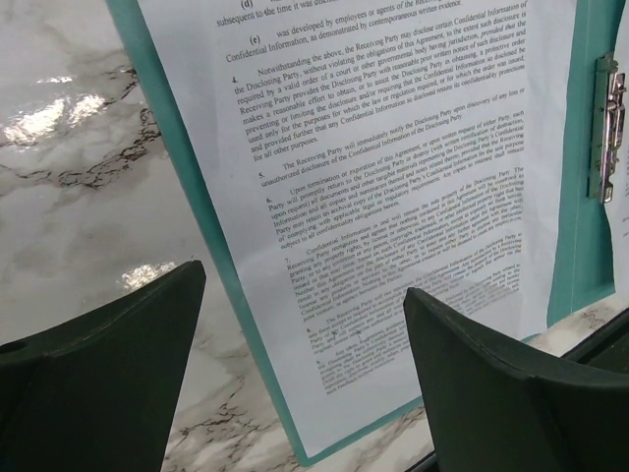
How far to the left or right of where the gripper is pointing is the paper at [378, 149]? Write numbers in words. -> right thirty-nine millimetres
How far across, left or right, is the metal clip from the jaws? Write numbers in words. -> right two hundred two millimetres
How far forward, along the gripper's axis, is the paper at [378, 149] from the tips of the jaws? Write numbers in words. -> eighty-five millimetres
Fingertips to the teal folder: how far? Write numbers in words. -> two hundred seventy-seven millimetres
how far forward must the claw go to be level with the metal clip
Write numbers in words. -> one hundred forty-two millimetres
